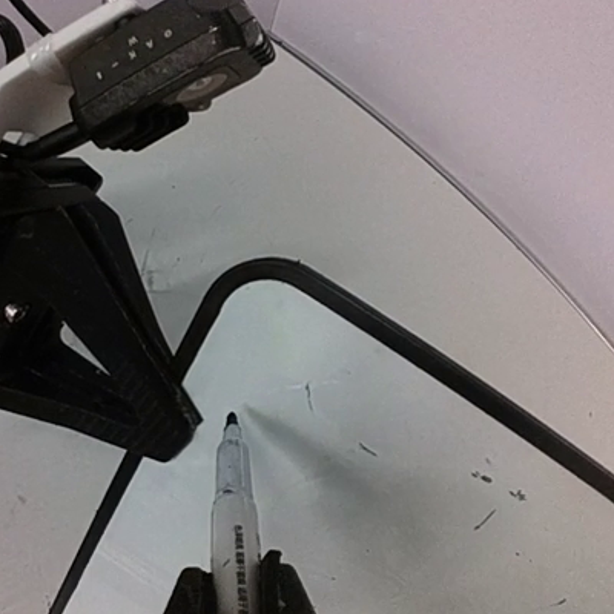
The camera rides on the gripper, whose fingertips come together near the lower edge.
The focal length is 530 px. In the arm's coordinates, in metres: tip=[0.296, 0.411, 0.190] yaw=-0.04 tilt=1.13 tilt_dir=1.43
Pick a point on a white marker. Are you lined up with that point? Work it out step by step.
White marker: pixel (234, 510)
Spot straight below the gripper: (246, 589)
Offset right in the image ≈ -0.003 m
Offset up in the image ≈ 0.017 m
Image right, in the arm's axes = (cos(yaw), sin(yaw)) = (cos(-0.04), sin(-0.04)) = (0.999, -0.040)
Image up, in the arm's axes = (-sin(yaw), cos(yaw)) = (0.040, 0.999)
Move = offset right × image right + offset up × image up = -0.003 × (0.999, -0.040) + 0.017 × (0.040, 0.999) = (-0.002, 0.017) m
Target = tip + move = (0.296, 0.411) + (-0.002, 0.017) = (0.294, 0.428) m
Length of the move = √((-0.002)² + 0.017²) = 0.017 m
Lined up (within 0.02 m)? 0.017 < 0.02, so yes
